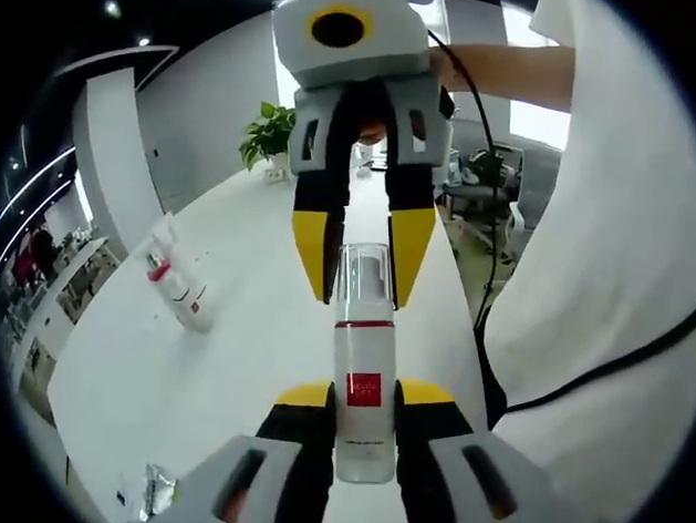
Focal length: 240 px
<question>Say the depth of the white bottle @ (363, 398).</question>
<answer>0.09 m.</answer>
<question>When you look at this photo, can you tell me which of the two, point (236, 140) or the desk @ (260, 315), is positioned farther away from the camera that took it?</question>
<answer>Point (236, 140).</answer>
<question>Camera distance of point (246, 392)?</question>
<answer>0.25 m.</answer>
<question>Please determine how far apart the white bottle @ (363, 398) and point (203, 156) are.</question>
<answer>3.20 m.</answer>
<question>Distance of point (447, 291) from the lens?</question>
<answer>0.35 m.</answer>
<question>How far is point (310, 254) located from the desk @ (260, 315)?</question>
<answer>0.28 m.</answer>
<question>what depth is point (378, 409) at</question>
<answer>0.08 m.</answer>
